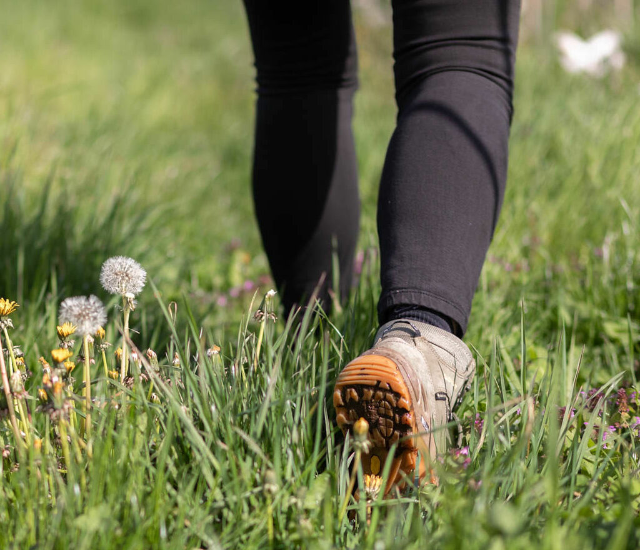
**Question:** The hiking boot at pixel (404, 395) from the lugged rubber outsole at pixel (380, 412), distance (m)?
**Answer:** My estimate is 0.03 meters.

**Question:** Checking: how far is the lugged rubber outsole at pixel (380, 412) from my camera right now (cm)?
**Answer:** The lugged rubber outsole at pixel (380, 412) sits about 112 centimeters away.

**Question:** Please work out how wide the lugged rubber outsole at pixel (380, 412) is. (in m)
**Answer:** It measures about 0.08 meters.

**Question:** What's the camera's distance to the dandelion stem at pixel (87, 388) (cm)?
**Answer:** Roughly 112 centimeters from the viewpoint.

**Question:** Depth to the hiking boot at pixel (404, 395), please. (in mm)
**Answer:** 1101 millimeters.

